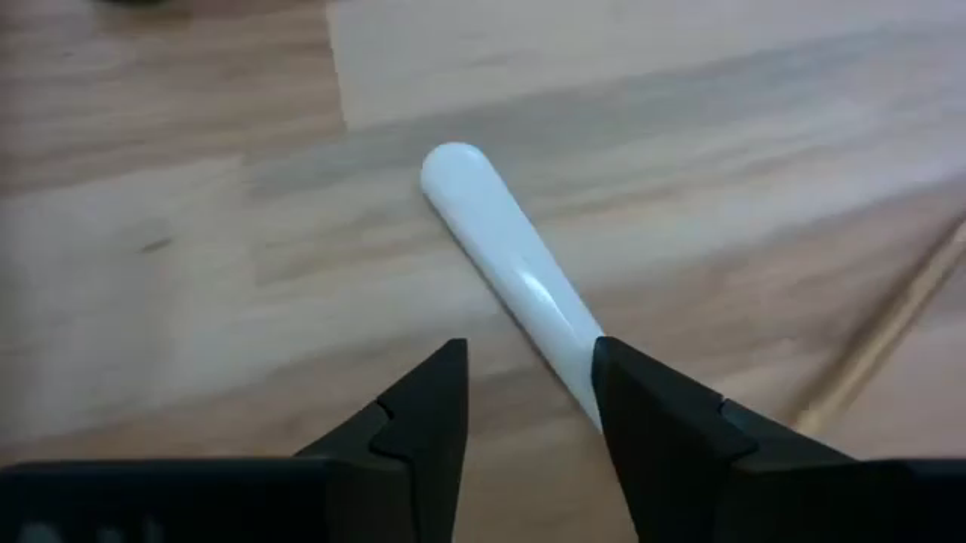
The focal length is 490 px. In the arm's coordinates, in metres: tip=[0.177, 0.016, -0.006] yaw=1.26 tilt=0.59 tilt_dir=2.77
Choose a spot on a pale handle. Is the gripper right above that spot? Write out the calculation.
Pale handle: at (506, 264)
Where the gripper would land: (528, 364)
Gap right in the picture ≈ -0.005 m
Gap up in the picture ≈ 0.023 m
Picture right, in the arm's axes = (cos(yaw), sin(yaw)) = (cos(1.26), sin(1.26)) = (0.306, 0.952)
Picture up, in the arm's axes = (-sin(yaw), cos(yaw)) = (-0.952, 0.306)
Move = gap right × picture right + gap up × picture up = -0.005 × (0.306, 0.952) + 0.023 × (-0.952, 0.306) = (-0.023, 0.002) m
New position = tip + move = (0.177, 0.016) + (-0.023, 0.002) = (0.154, 0.018) m
Distance to move = √((-0.023)² + 0.002²) = 0.023 m
Lined up (within 0.02 m)? 0.023 ≥ 0.02, so no
